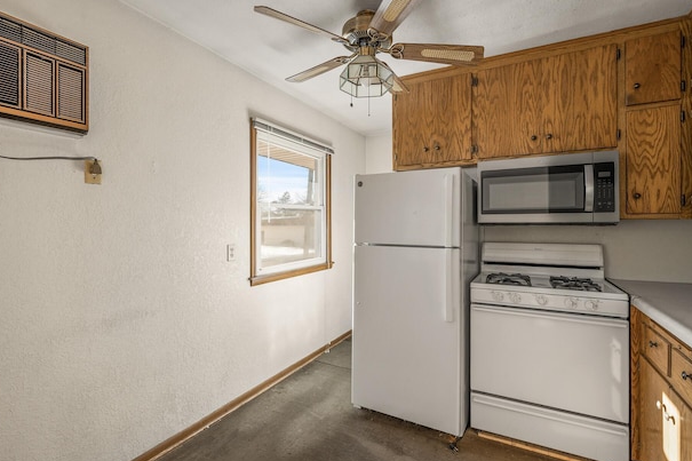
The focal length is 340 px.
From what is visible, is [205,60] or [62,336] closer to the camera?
[62,336]

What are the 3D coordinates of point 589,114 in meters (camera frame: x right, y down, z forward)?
(1.56, -0.74, 2.17)

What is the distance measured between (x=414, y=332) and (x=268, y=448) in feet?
3.73

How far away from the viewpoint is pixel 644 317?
5.53 feet

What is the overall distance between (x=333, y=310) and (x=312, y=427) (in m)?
1.55

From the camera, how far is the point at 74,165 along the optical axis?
1611 mm

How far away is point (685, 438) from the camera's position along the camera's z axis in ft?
4.15

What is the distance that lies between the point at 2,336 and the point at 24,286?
0.68 feet

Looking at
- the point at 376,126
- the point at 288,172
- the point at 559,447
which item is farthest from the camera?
the point at 376,126

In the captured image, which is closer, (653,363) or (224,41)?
(653,363)

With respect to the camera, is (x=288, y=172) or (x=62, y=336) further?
(x=288, y=172)

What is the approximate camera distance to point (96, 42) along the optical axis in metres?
1.69

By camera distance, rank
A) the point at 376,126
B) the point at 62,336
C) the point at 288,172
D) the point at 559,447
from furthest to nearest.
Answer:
1. the point at 376,126
2. the point at 288,172
3. the point at 559,447
4. the point at 62,336

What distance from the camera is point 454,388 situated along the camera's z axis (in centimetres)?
206

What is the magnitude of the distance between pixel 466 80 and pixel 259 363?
8.85 feet

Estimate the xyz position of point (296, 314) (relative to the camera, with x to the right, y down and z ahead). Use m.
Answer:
(-0.46, 0.78, 3.13)

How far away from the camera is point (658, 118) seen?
2.01 meters

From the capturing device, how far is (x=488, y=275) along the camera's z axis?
2.50 metres

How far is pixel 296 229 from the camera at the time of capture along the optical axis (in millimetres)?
3298

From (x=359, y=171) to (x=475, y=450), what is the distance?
3.13 meters

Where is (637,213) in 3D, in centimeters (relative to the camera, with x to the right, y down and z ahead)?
(179, -10, 205)

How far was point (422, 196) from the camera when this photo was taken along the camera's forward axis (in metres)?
2.16

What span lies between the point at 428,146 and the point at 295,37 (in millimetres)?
1235
